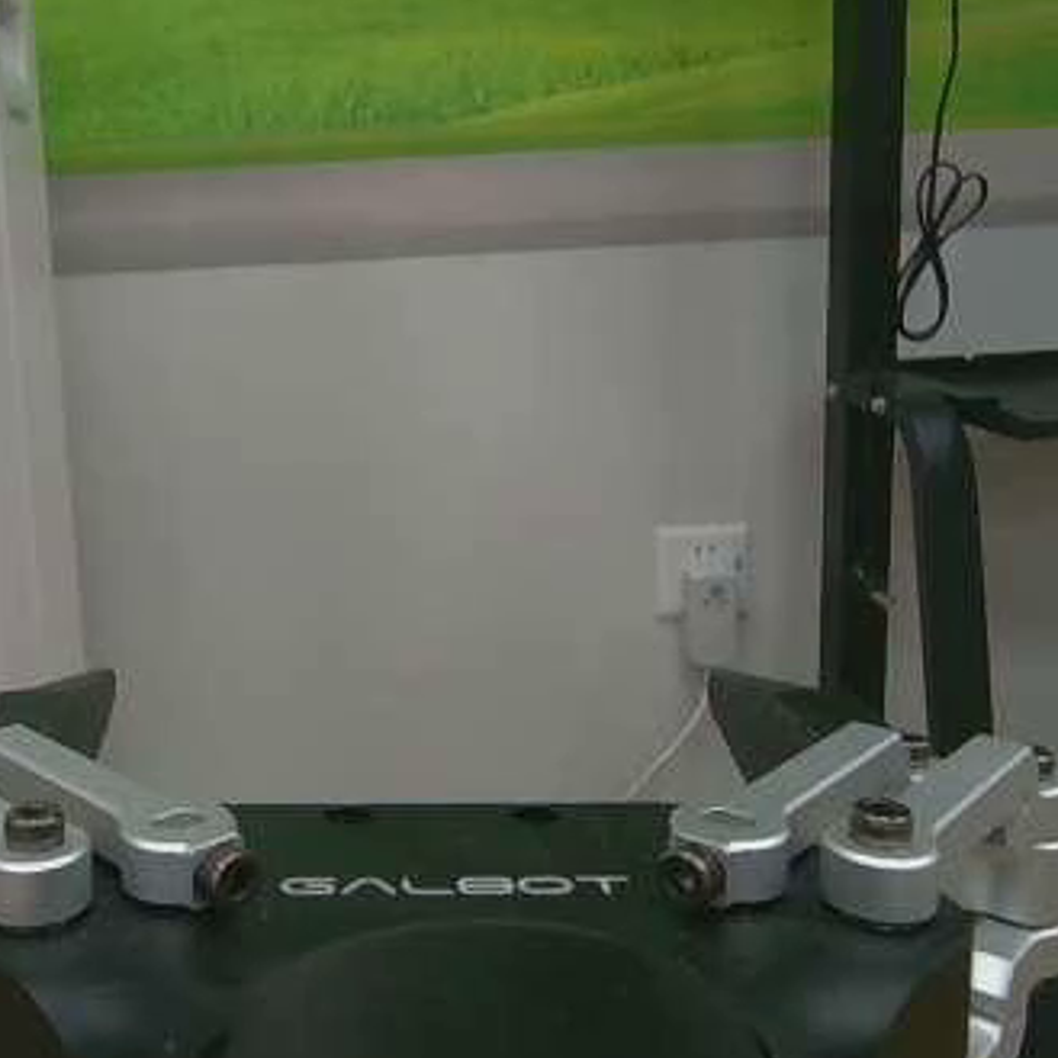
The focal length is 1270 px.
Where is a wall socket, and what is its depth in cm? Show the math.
Pixel: (705, 561)
Opposite edges: (657, 572), (747, 572)
Apparent span = 747 − 657 = 90 px
Physical span ≈ 8.0 cm
Depth = focal length × physical span / apparent span = 1270 × 8.0 / 90 = 112.9 cm
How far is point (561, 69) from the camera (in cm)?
106.1
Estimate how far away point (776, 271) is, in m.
1.098
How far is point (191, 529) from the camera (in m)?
1.116
